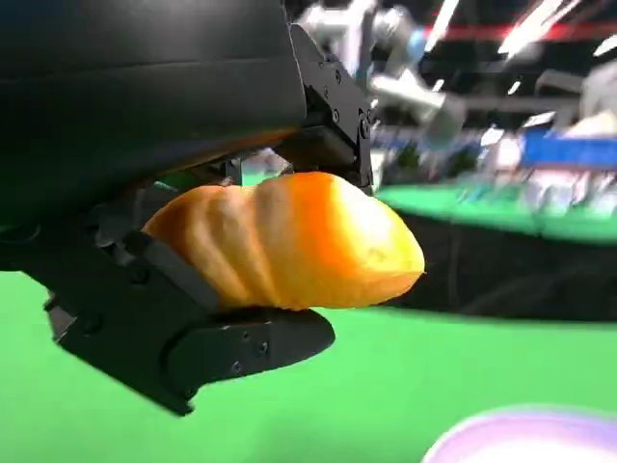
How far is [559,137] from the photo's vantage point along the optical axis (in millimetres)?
817

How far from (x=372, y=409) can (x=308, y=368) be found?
0.223 ft

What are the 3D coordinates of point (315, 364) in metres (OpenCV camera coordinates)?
(0.002, 0.110, 0.317)

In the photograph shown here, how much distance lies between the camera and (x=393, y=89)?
50.90 inches

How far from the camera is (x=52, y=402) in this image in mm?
254

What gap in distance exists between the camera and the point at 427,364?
0.323 metres

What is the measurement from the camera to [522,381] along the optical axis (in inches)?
11.78

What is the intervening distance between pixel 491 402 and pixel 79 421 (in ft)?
0.911

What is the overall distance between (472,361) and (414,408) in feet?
0.317

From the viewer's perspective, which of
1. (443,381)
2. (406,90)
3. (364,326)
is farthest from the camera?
(406,90)

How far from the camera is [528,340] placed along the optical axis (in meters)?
0.375

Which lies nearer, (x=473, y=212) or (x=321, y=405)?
(x=321, y=405)

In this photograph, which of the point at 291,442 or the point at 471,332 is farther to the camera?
the point at 471,332

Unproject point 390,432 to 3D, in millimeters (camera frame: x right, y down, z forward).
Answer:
(49, 126, 237)

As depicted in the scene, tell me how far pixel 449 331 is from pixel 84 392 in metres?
0.327

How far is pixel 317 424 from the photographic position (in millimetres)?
242

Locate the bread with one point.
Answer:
(290,242)

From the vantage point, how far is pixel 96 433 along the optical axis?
8.91 inches
